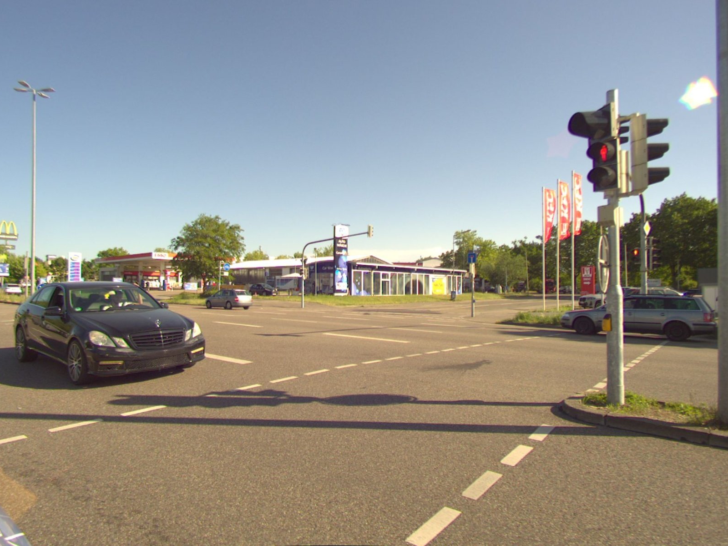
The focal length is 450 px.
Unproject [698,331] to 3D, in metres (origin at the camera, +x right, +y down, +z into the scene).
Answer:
(10.37, 1.75, 14.80)

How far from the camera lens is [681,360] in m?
10.0

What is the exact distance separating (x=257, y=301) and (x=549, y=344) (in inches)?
820

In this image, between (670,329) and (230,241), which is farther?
(230,241)

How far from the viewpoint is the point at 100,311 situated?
774 cm

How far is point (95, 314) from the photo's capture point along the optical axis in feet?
24.6

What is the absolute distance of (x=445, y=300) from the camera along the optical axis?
2368 inches

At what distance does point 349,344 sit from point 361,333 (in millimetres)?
3178

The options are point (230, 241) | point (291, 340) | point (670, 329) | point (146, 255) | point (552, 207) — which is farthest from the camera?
point (146, 255)

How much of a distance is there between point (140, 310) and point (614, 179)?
779cm

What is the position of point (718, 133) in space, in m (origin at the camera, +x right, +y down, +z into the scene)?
(3.27, -1.26, 4.41)

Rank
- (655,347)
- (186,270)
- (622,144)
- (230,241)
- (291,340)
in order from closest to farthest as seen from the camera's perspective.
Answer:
(622,144) < (291,340) < (655,347) < (186,270) < (230,241)

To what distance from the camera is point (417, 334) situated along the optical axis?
14728mm

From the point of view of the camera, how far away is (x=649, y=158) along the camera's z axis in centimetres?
511

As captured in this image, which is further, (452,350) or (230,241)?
(230,241)

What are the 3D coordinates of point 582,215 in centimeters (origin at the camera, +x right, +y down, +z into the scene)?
(1449, -368, 3117)

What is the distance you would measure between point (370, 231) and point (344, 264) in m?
16.5

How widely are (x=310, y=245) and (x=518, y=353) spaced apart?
28.1m

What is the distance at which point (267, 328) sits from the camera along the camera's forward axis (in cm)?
1590

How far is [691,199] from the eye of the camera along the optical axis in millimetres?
68633

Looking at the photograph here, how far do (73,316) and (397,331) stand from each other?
1056 cm

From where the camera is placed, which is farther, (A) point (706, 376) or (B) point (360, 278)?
(B) point (360, 278)

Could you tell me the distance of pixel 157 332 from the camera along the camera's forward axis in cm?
779
